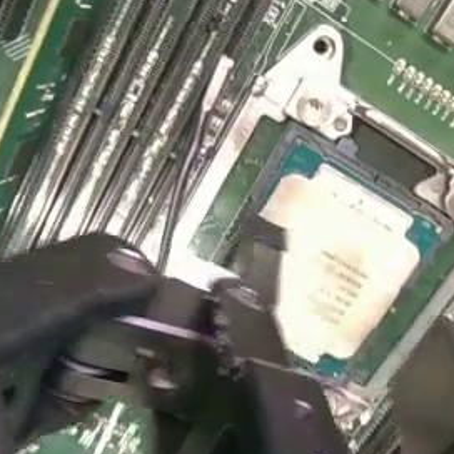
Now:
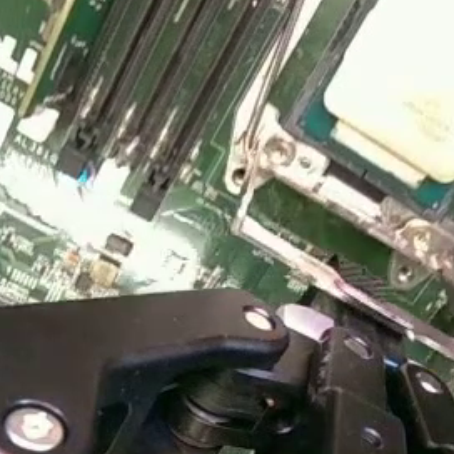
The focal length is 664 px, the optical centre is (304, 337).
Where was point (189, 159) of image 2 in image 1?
hidden
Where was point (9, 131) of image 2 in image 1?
out of view
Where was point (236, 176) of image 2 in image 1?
hidden
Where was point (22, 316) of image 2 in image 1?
on the gripper
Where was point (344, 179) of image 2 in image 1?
hidden
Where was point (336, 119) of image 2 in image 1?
hidden
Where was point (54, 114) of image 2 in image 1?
out of view
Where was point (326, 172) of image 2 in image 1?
hidden
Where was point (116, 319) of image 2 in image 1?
on the gripper
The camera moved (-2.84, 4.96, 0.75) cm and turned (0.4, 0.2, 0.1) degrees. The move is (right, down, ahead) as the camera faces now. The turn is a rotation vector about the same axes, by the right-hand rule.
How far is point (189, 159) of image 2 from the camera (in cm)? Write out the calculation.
Match in image 1: hidden, so can't triangulate
Depth by eye ~ 18.4 cm
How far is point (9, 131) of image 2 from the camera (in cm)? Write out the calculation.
Match in image 1: out of view, so can't triangulate
Depth by eye ~ 17.9 cm
